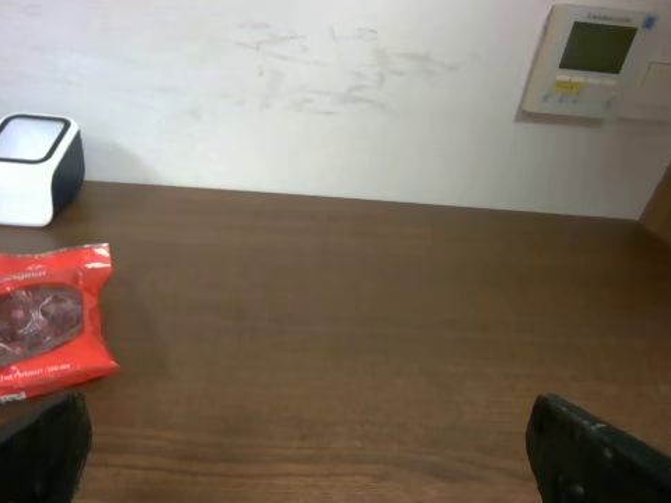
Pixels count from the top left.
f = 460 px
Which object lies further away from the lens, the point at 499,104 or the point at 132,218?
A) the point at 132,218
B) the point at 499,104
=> B)
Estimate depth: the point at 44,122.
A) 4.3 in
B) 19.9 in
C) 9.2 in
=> B)
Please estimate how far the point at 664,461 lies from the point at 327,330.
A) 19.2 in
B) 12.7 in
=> B)
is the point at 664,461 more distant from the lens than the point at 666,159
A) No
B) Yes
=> A)
